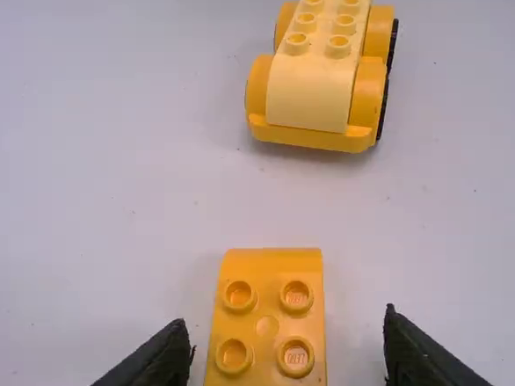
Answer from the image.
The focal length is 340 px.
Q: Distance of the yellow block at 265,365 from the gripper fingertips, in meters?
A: 0.011 m
